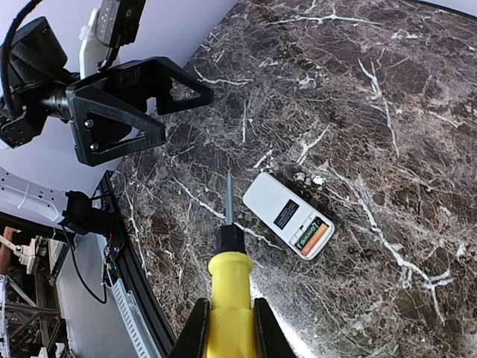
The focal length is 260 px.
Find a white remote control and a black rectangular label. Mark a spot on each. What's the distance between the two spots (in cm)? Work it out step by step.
White remote control: pixel (299, 224), depth ≈ 29.4 cm
Black rectangular label: pixel (292, 206), depth ≈ 30.7 cm
Gap across the image ≈ 2.0 cm
Depth gap = 30.7 − 29.4 = 1.3 cm
Total distance = √(gap across the image² + depth gap²) = √(2.0² + 1.3²) = 2.4 cm
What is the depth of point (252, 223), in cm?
35.7
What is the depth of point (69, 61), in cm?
51.7
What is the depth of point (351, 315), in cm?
23.4
